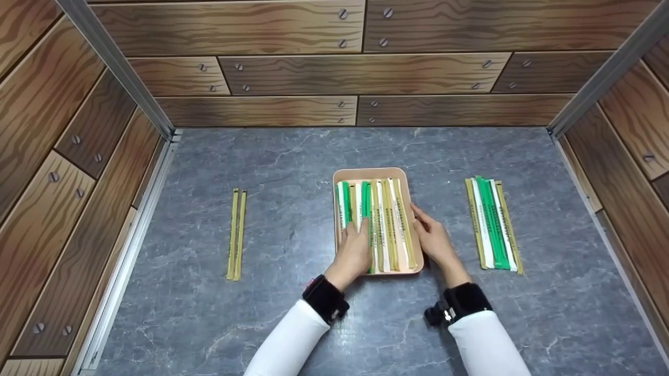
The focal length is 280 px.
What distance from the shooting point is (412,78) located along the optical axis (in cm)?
73.3

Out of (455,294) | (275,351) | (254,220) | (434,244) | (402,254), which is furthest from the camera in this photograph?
(254,220)

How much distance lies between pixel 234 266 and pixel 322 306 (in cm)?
26.4

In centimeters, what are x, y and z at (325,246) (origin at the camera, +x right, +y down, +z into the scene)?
(0.4, 15.5, 68.1)

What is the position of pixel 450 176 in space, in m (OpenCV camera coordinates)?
(0.342, -0.014, 0.764)

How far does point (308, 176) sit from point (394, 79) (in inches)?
13.39

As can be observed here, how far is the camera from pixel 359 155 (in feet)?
2.66

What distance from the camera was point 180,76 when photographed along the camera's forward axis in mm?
749

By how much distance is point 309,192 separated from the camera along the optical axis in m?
0.75

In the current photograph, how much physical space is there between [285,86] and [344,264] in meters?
0.50

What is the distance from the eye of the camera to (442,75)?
0.72m

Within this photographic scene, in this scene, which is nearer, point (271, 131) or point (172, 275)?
point (172, 275)

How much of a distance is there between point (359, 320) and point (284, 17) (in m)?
0.66

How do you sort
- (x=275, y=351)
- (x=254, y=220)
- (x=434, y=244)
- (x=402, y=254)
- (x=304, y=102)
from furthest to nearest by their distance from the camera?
1. (x=304, y=102)
2. (x=254, y=220)
3. (x=402, y=254)
4. (x=434, y=244)
5. (x=275, y=351)

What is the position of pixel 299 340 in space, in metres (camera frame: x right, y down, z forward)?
(-0.039, 0.254, 0.456)

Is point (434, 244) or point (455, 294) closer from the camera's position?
point (455, 294)

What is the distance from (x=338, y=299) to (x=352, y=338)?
0.448ft

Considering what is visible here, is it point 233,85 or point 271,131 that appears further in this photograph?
point 271,131

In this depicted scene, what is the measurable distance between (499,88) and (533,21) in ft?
0.58

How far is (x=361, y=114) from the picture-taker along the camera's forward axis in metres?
0.84

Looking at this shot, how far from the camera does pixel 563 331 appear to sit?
56.8cm

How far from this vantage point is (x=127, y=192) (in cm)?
76.3

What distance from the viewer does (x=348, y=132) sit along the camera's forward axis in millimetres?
852
